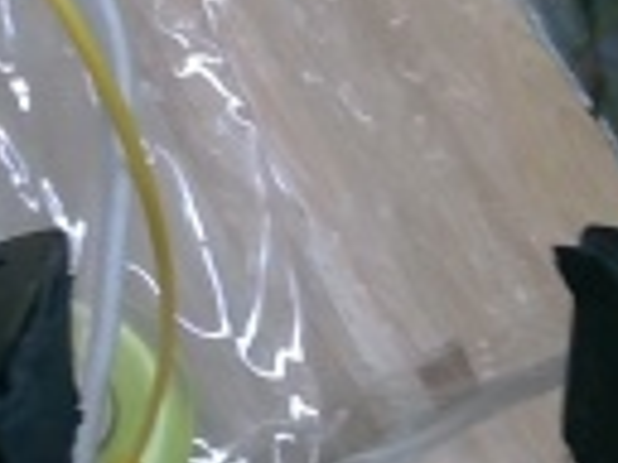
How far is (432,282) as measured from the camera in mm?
420

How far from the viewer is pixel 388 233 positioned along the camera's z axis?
0.419 meters

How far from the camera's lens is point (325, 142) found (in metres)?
0.422

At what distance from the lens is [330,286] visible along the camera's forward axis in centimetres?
40.0

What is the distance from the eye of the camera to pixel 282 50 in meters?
0.428

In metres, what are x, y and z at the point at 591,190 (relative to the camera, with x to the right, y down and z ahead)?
(0.123, -0.018, 0.469)

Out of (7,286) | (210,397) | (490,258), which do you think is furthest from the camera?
(490,258)

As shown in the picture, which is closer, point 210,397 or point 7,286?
point 7,286

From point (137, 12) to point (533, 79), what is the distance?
0.182m

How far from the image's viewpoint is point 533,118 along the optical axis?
47.0 cm

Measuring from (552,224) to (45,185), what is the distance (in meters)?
0.215

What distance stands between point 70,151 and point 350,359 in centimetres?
12.8

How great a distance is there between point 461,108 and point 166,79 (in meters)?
0.131

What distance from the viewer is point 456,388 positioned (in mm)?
409

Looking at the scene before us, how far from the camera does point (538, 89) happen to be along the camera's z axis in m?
0.477

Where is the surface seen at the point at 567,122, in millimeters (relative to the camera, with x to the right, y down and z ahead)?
(114, -48, 477)

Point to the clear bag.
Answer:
[350, 233]
